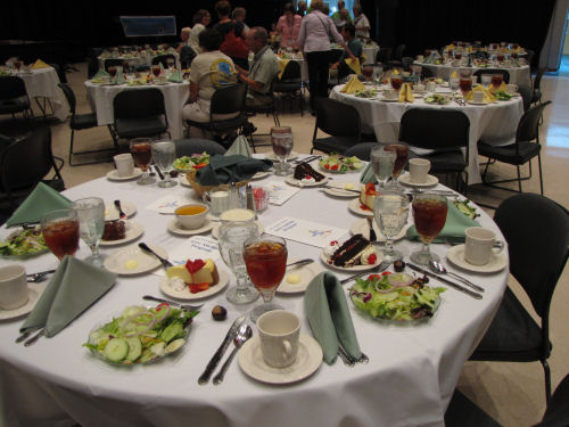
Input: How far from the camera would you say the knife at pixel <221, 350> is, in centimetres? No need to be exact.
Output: Roughly 113 centimetres.
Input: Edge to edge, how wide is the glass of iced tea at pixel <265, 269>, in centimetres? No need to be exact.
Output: About 7 centimetres across.
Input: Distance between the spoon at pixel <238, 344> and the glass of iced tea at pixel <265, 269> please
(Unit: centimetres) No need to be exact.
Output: Approximately 15 centimetres.
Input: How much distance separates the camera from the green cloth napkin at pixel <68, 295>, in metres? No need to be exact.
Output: The depth is 1.23 metres.
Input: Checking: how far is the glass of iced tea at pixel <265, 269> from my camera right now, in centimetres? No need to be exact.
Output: About 117 centimetres from the camera.
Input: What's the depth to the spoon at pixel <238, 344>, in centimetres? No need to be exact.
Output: 115 centimetres, roughly.
